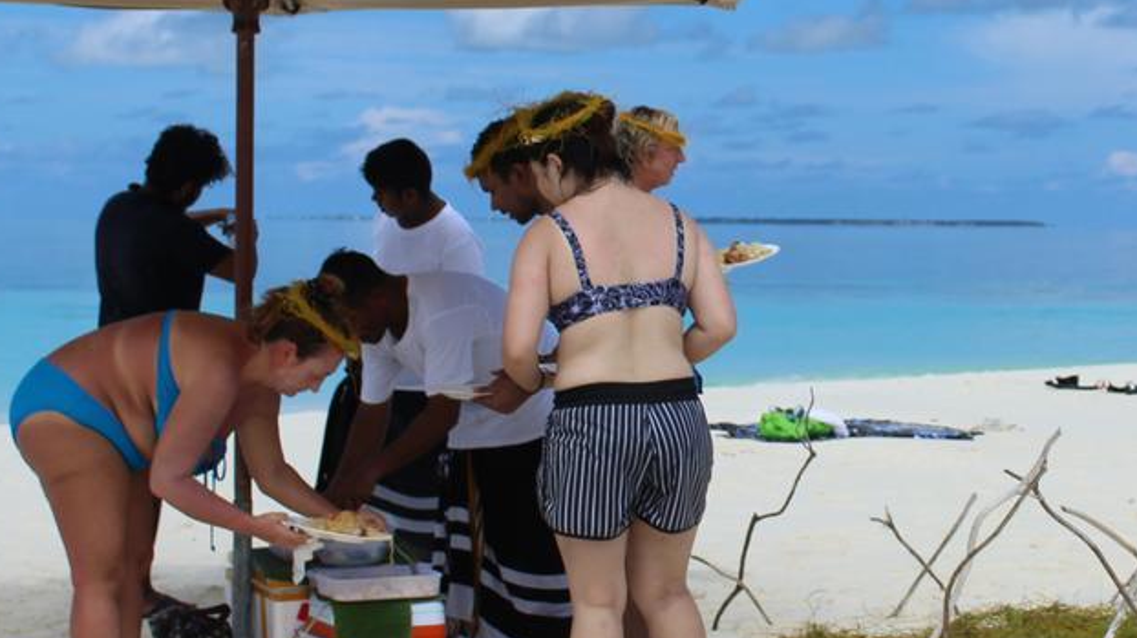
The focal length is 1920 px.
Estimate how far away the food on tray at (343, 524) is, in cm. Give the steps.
Edge pixels: (307, 523), (384, 523)
Physical size ≈ 18.7 cm
Apparent size = 384 - 307 = 77 px
Depth = focal length · physical size / apparent size = 1920 · 18.7 / 77 = 466.3 cm
